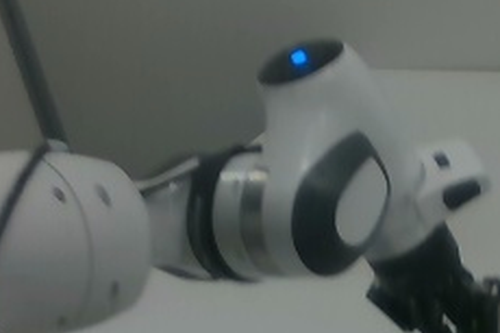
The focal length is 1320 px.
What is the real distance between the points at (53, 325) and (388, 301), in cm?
47.0
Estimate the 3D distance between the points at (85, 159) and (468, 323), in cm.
45.5
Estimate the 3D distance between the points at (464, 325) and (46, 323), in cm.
47.7
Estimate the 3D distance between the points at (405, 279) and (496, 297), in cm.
8.1
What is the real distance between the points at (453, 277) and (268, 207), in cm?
22.2
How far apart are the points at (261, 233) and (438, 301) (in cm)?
22.9
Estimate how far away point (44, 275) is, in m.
0.715
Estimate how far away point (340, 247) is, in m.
0.949
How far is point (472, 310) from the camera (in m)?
1.158
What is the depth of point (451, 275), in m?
1.106
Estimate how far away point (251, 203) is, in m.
0.945
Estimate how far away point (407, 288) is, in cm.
110.0
